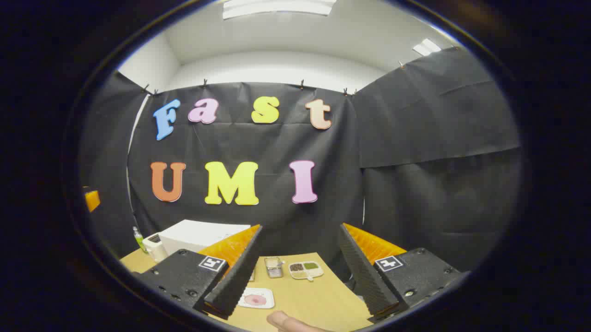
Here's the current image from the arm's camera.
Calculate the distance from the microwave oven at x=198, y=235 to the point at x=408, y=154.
1.170 metres.

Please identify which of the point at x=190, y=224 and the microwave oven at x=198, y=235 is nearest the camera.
The microwave oven at x=198, y=235.

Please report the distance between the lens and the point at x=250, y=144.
0.898 metres.

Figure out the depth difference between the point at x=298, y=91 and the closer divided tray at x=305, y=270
0.440 metres.

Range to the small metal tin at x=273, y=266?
0.574 metres.

